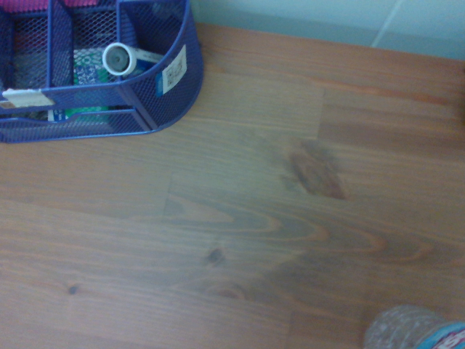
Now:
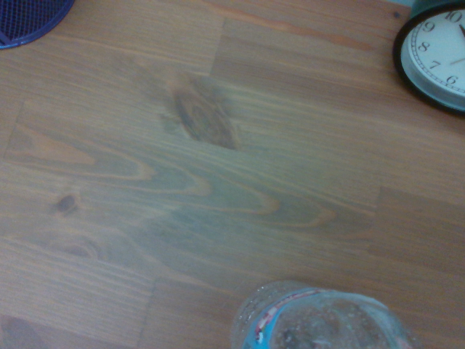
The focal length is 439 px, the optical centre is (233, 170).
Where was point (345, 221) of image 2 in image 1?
[441, 253]
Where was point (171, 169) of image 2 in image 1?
[295, 221]
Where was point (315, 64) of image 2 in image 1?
[403, 123]
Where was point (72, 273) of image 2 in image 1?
[227, 312]
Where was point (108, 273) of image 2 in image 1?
[255, 310]
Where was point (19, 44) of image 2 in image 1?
[162, 128]
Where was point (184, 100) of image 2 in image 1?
[299, 162]
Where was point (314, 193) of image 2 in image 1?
[413, 231]
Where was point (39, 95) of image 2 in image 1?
[182, 168]
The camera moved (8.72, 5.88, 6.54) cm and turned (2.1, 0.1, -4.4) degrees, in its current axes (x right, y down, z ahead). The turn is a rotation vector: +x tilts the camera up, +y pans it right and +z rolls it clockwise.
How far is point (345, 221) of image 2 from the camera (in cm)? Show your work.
In image 1: (441, 253)
Lens distortion: small
With the camera's turn undone = (441, 253) rotated by (-2.1, -0.1, 4.4) degrees = (434, 286)
Disparity in x = 434 - 345 = 89 px
Pixels from centre = 434 - 233 = 201 px
Depth = (focal length * move right - pixels from centre * move ahead) / disparity = (439 * 8.72 - 201 * 6.54) / 89 = (3828.08 - 1314.54) / 89 = 2513.54 / 89 = 28.2 cm
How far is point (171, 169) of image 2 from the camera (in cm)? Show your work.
In image 1: (295, 221)
Lens distortion: small
With the camera's turn undone = (295, 221) rotated by (-2.1, -0.1, 4.4) degrees = (290, 242)
Disparity in x = 290 - 171 = 119 px
Pixels from centre = 290 - 233 = 57 px
Depth = (focal length * move right - pixels from centre * move ahead) / disparity = (439 * 8.72 - 57 * 6.54) / 119 = (3828.08 - 372.78) / 119 = 3455.3 / 119 = 29.0 cm
